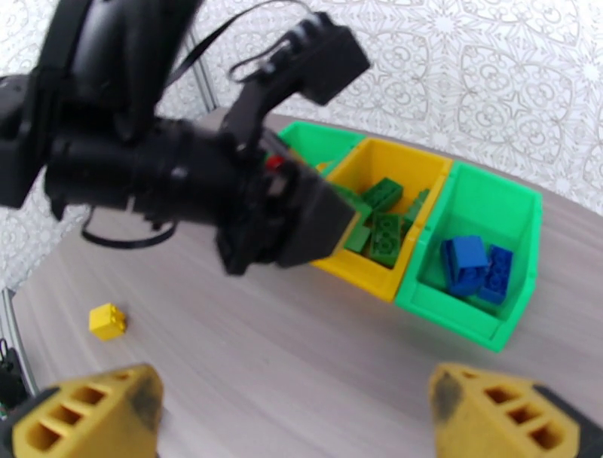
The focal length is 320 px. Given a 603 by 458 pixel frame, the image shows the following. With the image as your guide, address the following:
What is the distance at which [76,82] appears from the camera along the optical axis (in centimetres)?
9.4

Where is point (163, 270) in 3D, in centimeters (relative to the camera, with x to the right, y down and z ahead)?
(-18.6, 5.4, 40.4)

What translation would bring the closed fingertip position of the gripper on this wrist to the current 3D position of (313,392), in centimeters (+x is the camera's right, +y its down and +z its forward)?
(1.1, 10.2, 17.9)

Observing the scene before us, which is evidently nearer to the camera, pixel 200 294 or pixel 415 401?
pixel 415 401

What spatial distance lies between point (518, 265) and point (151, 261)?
46.8 cm

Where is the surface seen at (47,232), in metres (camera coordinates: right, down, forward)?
(-0.572, 0.002, 0.534)

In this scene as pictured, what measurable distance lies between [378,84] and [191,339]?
48.7 cm

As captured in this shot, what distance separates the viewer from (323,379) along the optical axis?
0.905ft

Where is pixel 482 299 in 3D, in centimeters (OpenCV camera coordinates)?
(19.6, 7.3, 29.0)

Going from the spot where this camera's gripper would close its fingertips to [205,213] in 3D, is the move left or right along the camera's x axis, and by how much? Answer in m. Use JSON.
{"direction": "left", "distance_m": 0.053}

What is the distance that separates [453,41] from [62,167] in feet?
1.598

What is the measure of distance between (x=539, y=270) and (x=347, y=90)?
0.448m

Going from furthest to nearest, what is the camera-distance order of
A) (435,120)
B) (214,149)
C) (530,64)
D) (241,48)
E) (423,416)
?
(241,48) > (435,120) > (530,64) > (423,416) > (214,149)

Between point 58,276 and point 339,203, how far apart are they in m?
0.538

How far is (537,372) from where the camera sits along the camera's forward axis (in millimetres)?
220

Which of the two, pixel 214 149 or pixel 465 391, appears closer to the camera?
pixel 465 391

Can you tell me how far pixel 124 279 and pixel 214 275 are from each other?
151 millimetres

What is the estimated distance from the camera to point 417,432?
0.726 feet

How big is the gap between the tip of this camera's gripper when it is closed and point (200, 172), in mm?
112

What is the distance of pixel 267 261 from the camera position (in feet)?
0.616

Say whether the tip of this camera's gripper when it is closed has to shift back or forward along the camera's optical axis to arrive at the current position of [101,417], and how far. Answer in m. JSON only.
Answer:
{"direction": "back", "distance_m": 0.037}

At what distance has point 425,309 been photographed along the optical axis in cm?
26.7

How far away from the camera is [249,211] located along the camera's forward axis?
0.152 metres

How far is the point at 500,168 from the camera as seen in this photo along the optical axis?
1.465 feet

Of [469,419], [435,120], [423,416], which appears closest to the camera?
[469,419]

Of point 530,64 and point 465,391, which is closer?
point 465,391

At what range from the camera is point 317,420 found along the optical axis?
0.814 ft
